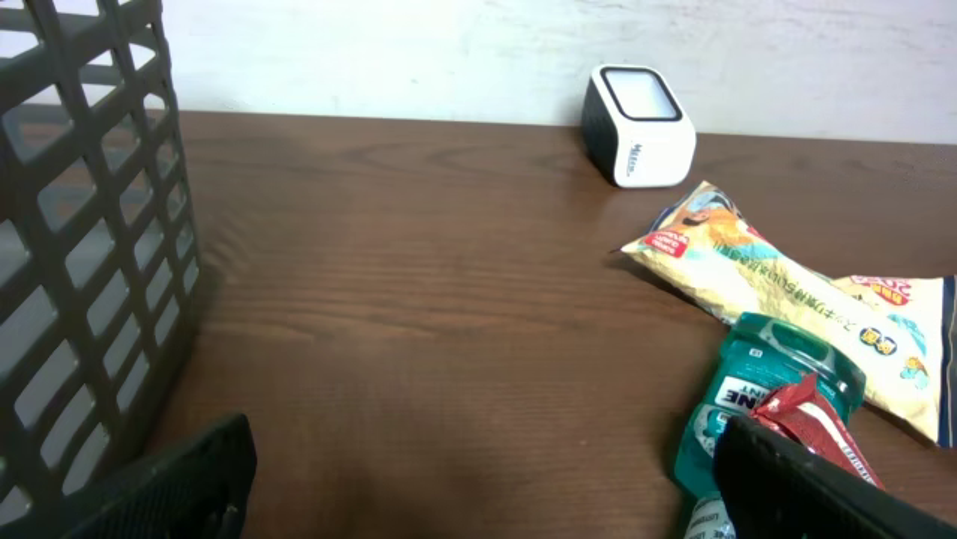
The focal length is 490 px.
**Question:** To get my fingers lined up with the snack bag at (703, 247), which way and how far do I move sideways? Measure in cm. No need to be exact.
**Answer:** About 16 cm right, I think.

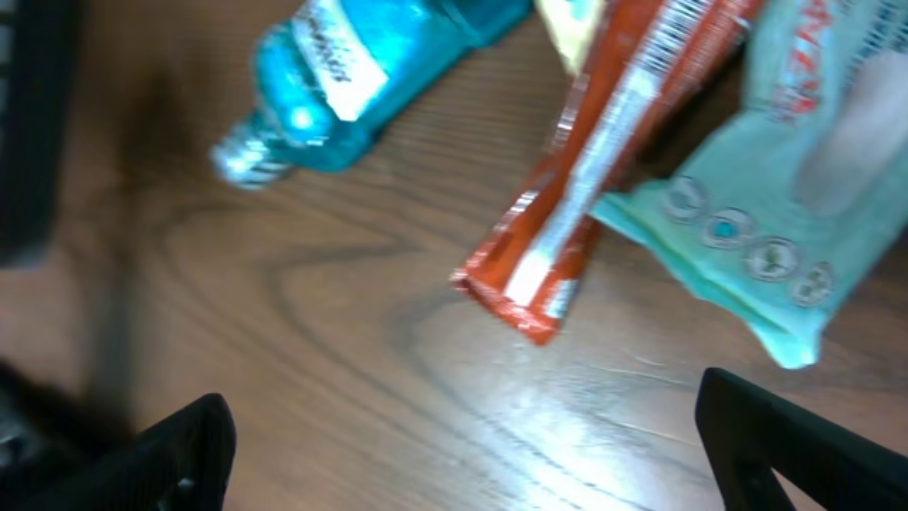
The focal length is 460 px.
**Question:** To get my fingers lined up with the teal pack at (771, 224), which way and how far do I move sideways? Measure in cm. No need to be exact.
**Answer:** About 9 cm right, I think.

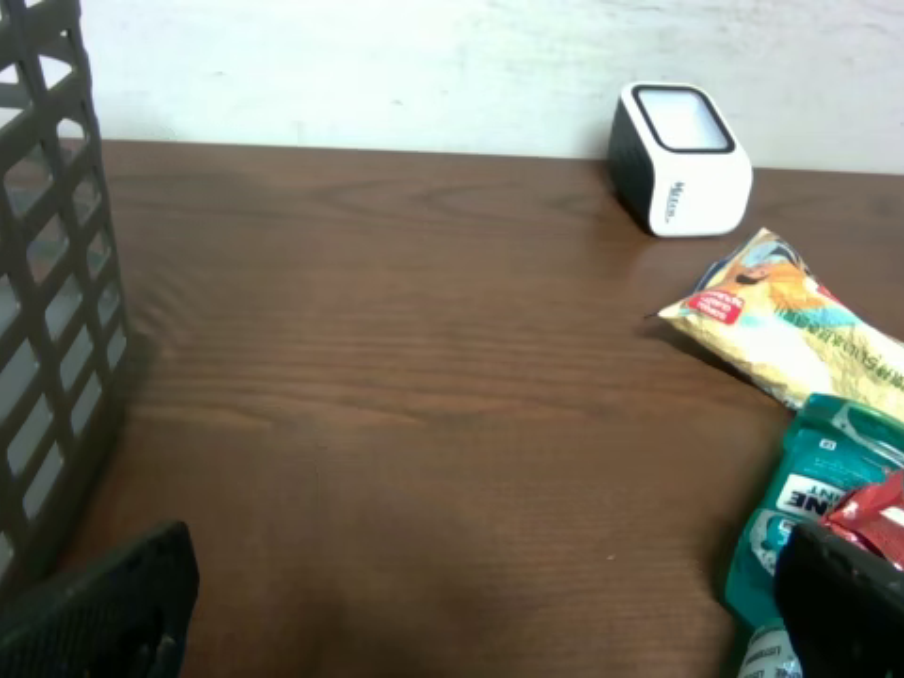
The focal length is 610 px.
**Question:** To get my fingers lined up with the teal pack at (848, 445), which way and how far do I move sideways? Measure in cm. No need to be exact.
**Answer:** About 17 cm right, I think.

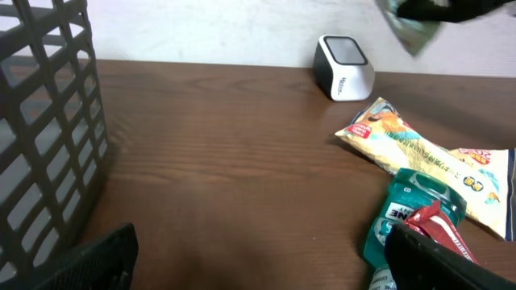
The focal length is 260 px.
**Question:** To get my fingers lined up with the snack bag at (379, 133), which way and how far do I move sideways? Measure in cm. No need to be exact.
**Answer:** About 16 cm right, I think.

